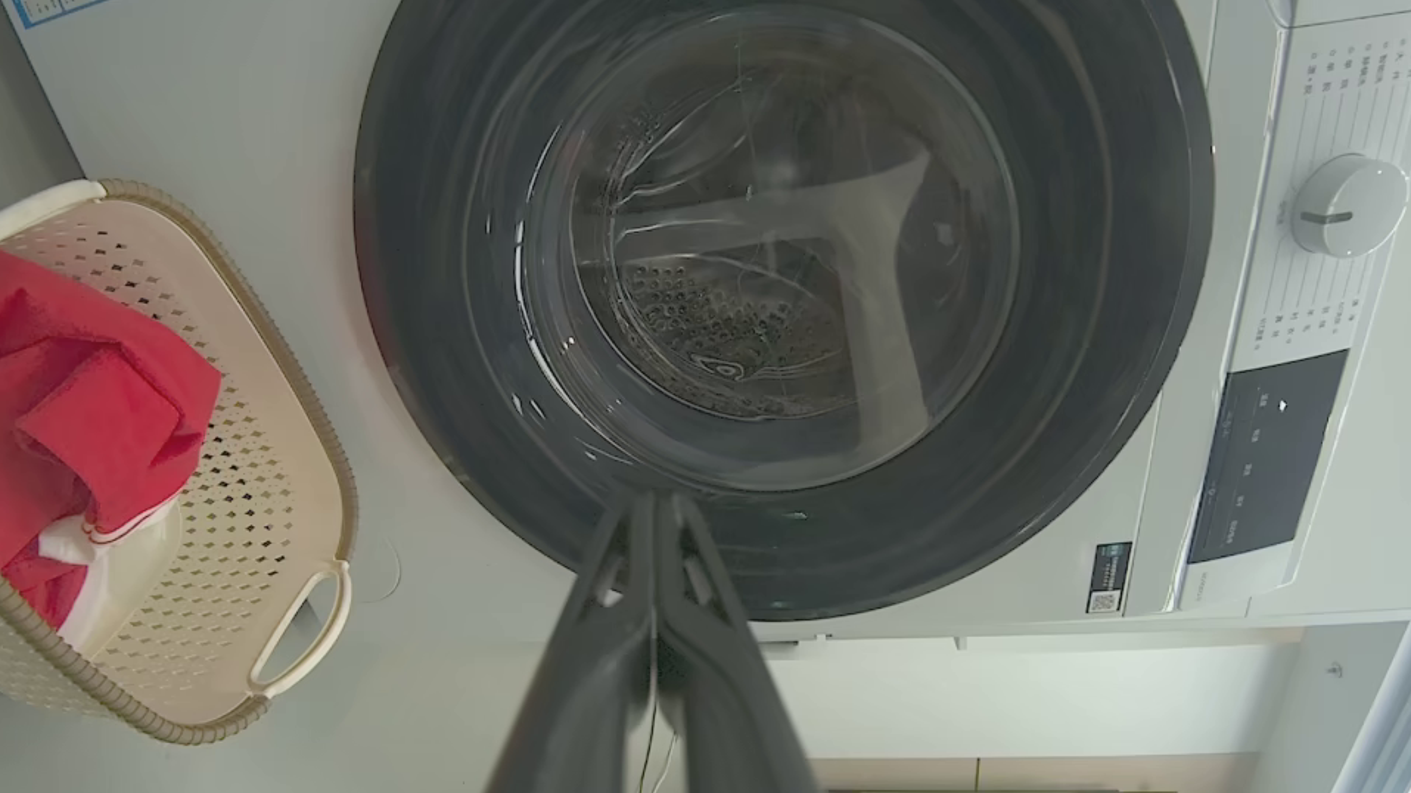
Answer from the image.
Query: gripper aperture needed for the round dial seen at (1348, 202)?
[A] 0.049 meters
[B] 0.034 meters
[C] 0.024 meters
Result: A
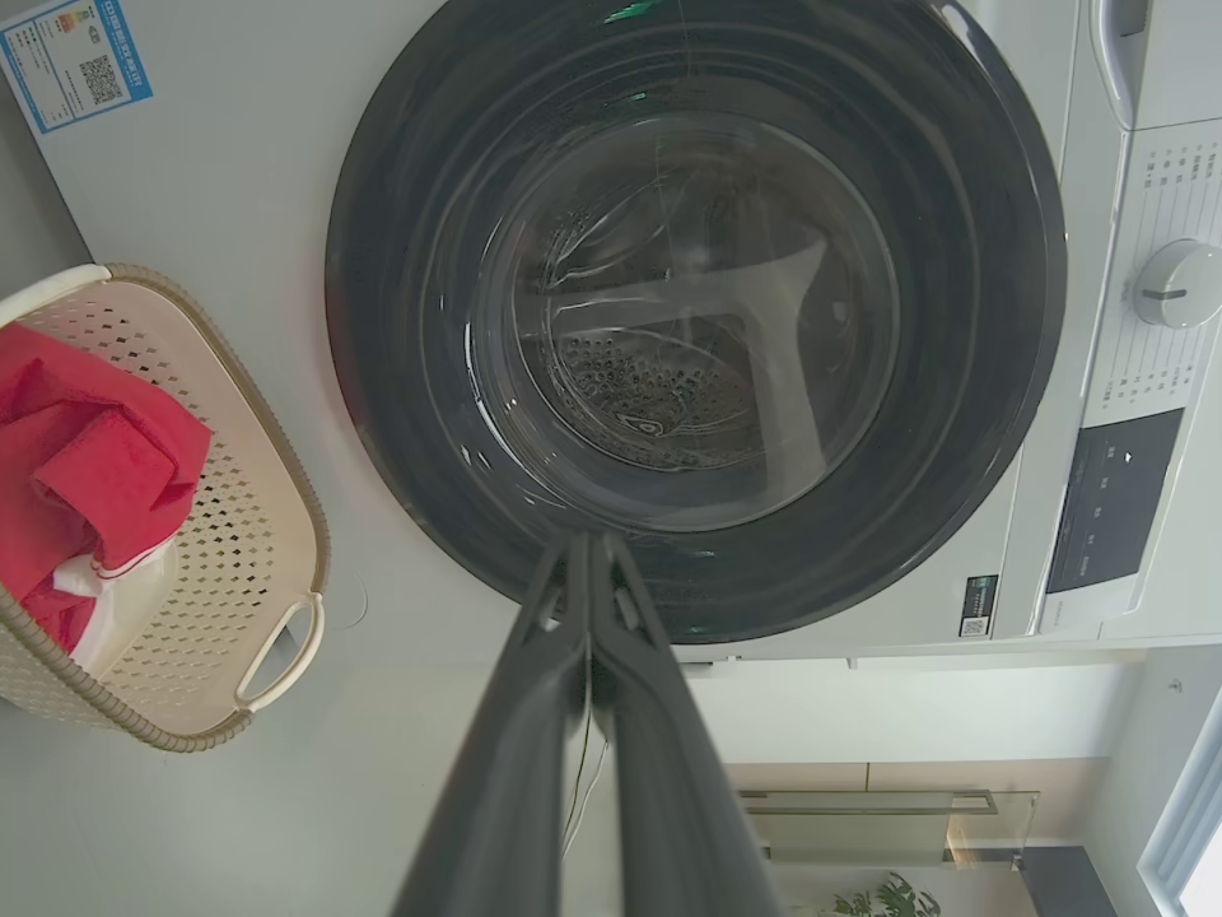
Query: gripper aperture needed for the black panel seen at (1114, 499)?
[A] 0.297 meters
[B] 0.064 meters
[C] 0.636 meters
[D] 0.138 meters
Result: B
